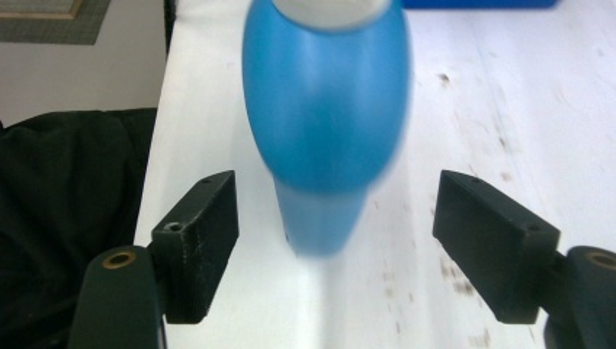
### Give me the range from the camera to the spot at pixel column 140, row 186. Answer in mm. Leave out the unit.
363

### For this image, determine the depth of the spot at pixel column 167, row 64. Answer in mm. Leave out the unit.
295

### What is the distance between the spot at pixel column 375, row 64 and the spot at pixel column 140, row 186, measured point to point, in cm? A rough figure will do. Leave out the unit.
36

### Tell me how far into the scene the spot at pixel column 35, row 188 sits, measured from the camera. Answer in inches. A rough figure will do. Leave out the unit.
13

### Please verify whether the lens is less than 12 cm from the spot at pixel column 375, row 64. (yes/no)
Yes

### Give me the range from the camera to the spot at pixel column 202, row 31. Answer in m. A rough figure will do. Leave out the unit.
0.31

